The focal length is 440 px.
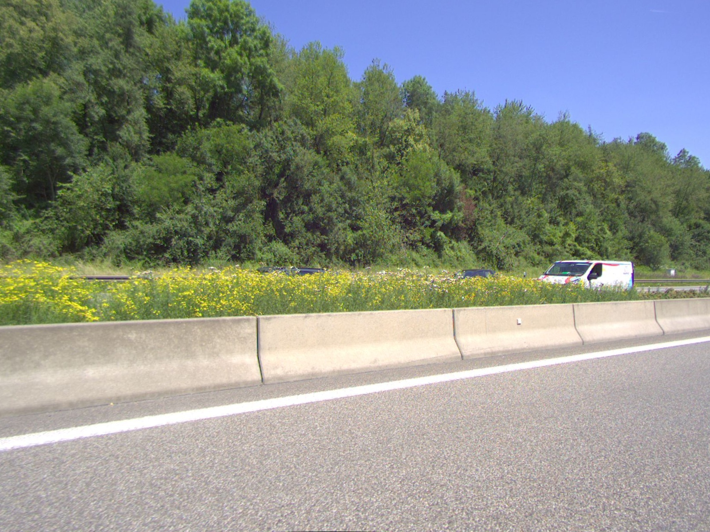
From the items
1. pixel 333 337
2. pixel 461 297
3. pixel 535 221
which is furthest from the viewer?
pixel 535 221

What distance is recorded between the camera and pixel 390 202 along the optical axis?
46841 mm

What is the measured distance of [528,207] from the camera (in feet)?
204

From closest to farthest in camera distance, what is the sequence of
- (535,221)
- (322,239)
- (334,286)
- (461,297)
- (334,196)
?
(334,286) → (461,297) → (322,239) → (334,196) → (535,221)

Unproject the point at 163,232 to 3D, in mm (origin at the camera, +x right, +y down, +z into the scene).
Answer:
(-13053, -2155, 29087)

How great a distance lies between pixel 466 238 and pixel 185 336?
4821 cm

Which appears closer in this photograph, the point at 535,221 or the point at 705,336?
the point at 705,336

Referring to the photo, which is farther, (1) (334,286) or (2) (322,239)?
(2) (322,239)

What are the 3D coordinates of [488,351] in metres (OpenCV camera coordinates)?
(2.32, 1.44, 7.71)

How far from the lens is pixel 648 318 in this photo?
11.2 metres

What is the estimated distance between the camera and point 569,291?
10.2 meters

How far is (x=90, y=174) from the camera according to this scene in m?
27.0

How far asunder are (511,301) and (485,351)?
1821mm

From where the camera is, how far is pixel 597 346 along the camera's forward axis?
872cm

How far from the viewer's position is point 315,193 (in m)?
36.9

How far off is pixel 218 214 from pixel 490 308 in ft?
92.6

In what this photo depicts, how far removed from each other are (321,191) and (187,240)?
11.7 metres

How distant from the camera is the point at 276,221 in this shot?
37.8 metres

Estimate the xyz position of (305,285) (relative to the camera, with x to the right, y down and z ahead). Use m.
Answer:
(-0.79, 0.30, 6.90)

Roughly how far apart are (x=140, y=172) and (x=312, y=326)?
1250 inches

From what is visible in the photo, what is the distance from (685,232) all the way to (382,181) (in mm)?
67682

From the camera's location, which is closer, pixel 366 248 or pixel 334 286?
pixel 334 286

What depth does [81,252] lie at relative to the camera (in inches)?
1106
